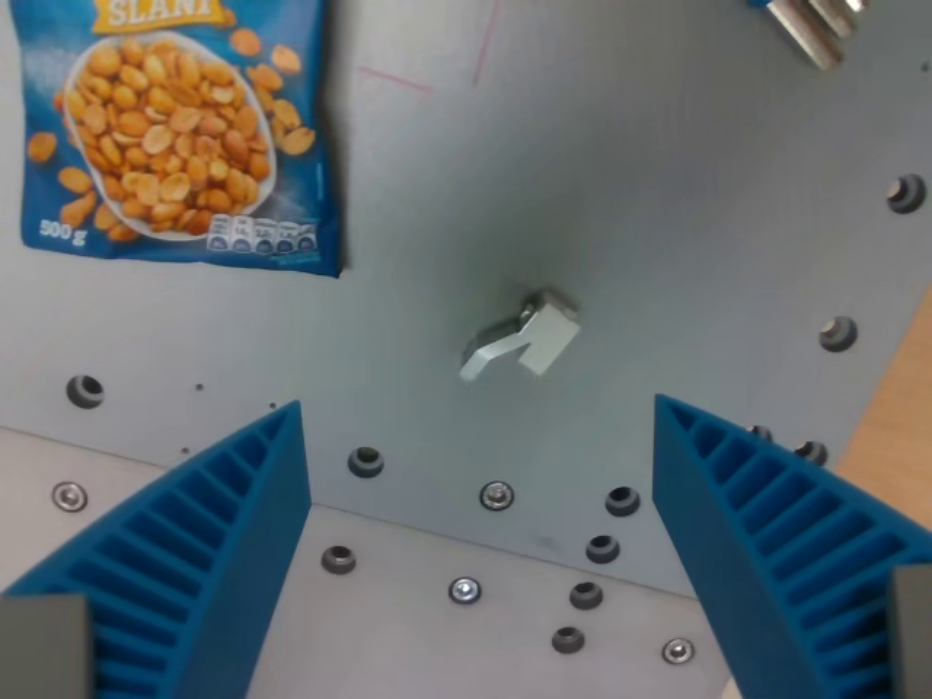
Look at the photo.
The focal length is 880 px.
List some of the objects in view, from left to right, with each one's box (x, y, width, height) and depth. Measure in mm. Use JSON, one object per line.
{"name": "blue peanut bag", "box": [10, 0, 331, 277], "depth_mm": 354}
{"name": "small metal latch", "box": [460, 293, 120, 89], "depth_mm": 394}
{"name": "silver metal cylinder", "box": [767, 0, 76, 70], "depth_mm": 368}

